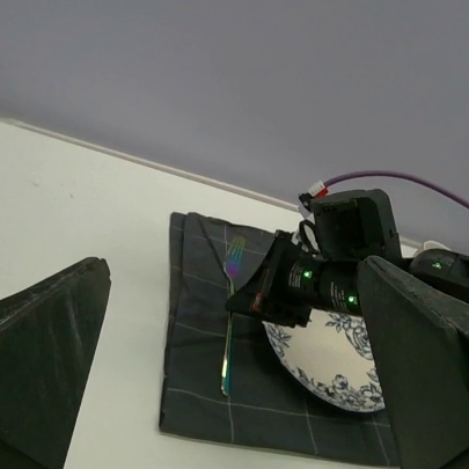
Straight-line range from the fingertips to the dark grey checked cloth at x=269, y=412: 410 millimetres.
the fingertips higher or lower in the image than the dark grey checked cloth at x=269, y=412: Higher.
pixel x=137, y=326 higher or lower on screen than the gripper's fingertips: Lower.
